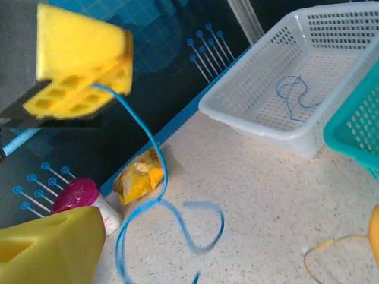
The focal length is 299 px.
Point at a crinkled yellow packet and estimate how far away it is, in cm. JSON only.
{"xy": [139, 180], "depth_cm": 60.6}
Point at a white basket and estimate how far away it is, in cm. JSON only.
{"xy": [306, 89], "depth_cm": 62.1}
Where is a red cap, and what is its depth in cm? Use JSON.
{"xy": [82, 195], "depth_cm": 53.6}
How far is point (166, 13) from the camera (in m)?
0.758
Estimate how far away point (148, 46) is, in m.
0.751
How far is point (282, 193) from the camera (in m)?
0.472
